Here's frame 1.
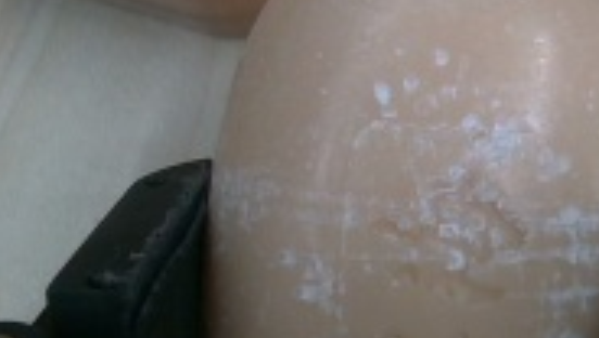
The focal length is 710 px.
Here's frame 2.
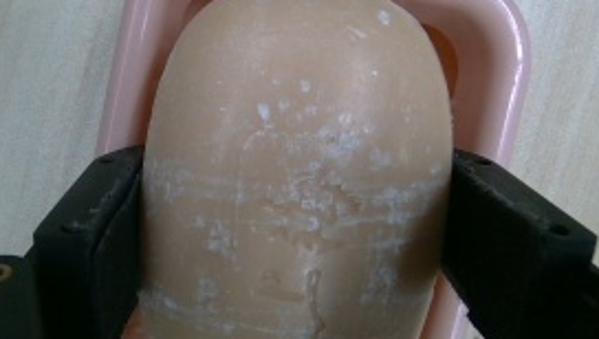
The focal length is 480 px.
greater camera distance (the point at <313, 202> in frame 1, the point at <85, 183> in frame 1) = the point at <85, 183> in frame 1
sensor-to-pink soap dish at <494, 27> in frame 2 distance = 0.108 m
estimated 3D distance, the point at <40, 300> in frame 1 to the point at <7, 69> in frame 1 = 0.048 m
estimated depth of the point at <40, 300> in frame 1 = 0.149 m
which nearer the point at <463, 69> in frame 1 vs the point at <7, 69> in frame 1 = the point at <463, 69> in frame 1
